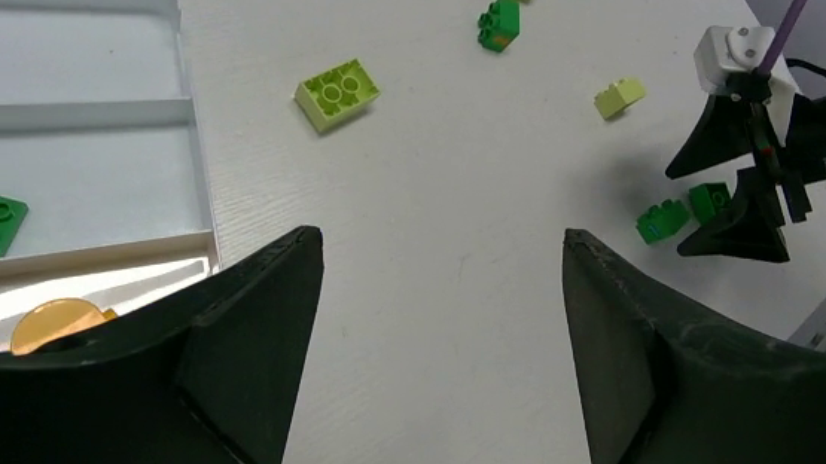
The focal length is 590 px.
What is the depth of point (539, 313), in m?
0.433
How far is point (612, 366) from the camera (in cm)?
9.8
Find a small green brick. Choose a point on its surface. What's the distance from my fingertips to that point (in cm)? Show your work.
Where the fingertips would meet: pixel (439, 241), depth ≈ 14.9 cm
Small green brick: pixel (338, 94), depth ≈ 39.9 cm
Forward = object depth - fingertip depth = 39.9 - 14.9 = 25.0 cm
Right of the fingertips ≈ -7.8 cm
Down from the fingertips ≈ -7.2 cm
Distance = sqrt(forward^2 + right^2 + down^2) = sqrt(25.0^2 + (-7.8)^2 + (-7.2)^2) = 27.2 cm
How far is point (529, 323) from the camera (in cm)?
42.6
